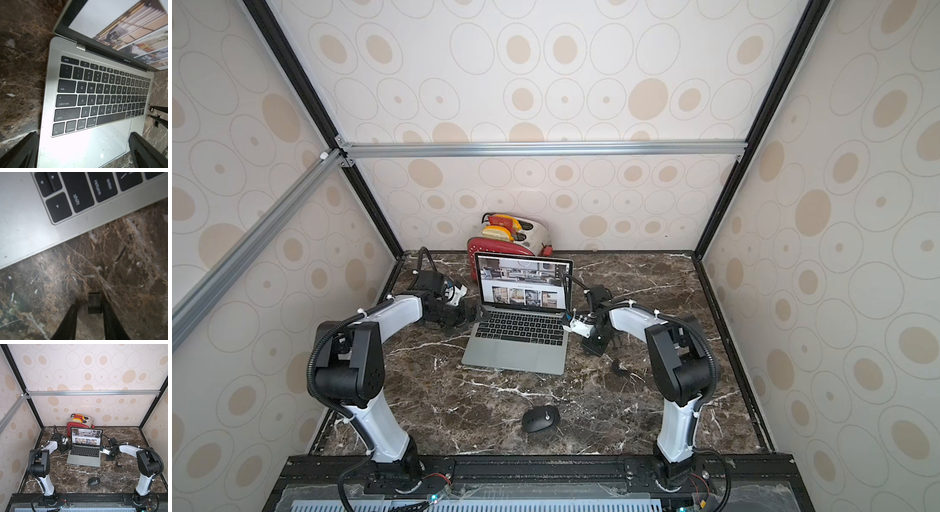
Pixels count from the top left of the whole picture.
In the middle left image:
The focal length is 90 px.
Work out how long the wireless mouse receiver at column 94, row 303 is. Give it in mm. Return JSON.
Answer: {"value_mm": 20}
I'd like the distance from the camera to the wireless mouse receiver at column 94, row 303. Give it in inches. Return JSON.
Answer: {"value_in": 3.6}
